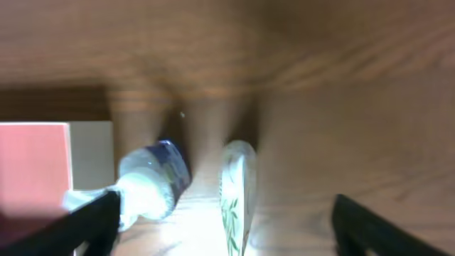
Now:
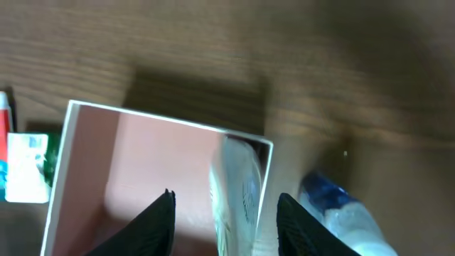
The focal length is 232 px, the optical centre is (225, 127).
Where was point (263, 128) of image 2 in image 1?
[108, 110]
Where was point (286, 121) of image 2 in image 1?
[127, 101]
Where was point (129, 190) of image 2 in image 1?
[16, 191]
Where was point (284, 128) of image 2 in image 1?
[127, 107]
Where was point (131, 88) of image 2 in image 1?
out of view
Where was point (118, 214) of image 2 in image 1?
[12, 214]
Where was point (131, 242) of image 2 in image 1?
on the gripper
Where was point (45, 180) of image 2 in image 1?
out of view
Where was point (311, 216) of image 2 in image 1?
on the gripper
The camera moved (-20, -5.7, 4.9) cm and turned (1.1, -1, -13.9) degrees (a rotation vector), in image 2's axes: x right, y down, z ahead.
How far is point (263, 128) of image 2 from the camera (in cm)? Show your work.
Same point in image 1: (108, 110)
Lens distortion: small
Without the rotation = (108, 110) rotated by (-1.1, 1, 13.9) degrees = (120, 88)
Parallax in x = 120 - 263 = -143 px
Pixels from centre = 120 - 225 = -105 px
Depth = (focal length · move right - pixels from centre · move ahead) / parallax = (232 · (-20) - (-105) · 4.9) / (-143) = (-4640 - (-514.5)) / (-143) = -4125.5 / (-143) = 28.8 cm
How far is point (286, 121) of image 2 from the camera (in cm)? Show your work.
Same point in image 1: (127, 101)
Lens distortion: small
Without the rotation = (127, 101) rotated by (-1.1, 1, 13.9) degrees = (140, 84)
Parallax in x = 140 - 286 = -146 px
Pixels from centre = 140 - 225 = -85 px
Depth = (focal length · move right - pixels from centre · move ahead) / parallax = (232 · (-20) - (-85) · 4.9) / (-146) = (-4640 - (-416.5)) / (-146) = -4223.5 / (-146) = 28.9 cm
